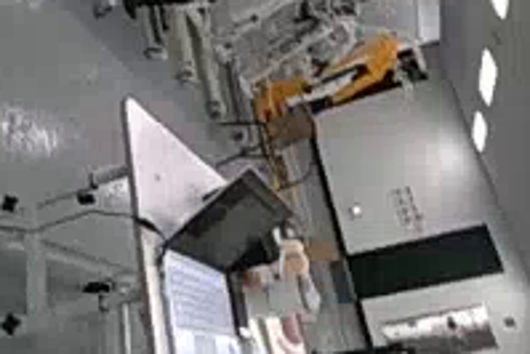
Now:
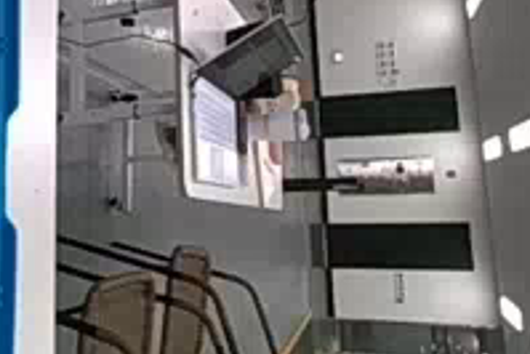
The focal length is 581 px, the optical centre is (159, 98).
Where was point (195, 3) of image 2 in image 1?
[156, 169]
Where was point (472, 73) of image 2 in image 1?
[500, 207]
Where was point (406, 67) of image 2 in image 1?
[429, 211]
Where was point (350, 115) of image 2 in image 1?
[382, 271]
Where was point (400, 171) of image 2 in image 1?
[453, 327]
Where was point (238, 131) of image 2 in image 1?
[234, 311]
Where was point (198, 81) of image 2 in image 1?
[167, 256]
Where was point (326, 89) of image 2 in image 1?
[351, 245]
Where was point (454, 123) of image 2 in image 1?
[496, 264]
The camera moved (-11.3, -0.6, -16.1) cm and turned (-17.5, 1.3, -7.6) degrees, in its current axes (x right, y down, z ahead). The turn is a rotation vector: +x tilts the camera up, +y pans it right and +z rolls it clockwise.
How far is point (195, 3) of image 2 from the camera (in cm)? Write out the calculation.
Same point in image 1: (156, 169)
Lens distortion: small
With the camera's turn undone = (156, 169) rotated by (17.5, -1.3, 7.6) degrees = (145, -11)
Disparity in x = 145 - 195 = -50 px
Pixels from centre = 145 - 159 = -14 px
Depth = (focal length * move right - pixels from centre * move ahead) / disparity = (581 * (-11.3) - (-14) * (-16.1)) / (-50) = (-6565.3 - 225.4) / (-50) = -6790.7 / (-50) = 135.8 cm
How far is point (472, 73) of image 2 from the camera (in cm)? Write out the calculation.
Same point in image 1: (500, 207)
Lens distortion: small
With the camera's turn undone = (500, 207) rotated by (17.5, -1.3, 7.6) degrees = (470, 70)
Disparity in y = 70 - 73 = -3 px, too small to triangulate
Depth ~ 705.7 cm
